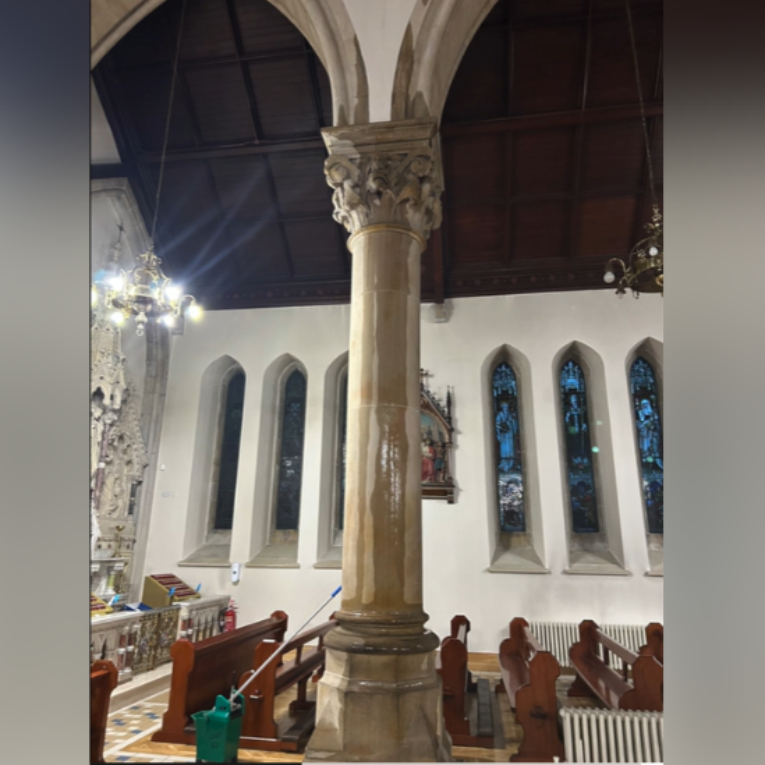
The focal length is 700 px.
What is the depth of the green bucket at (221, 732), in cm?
349.8
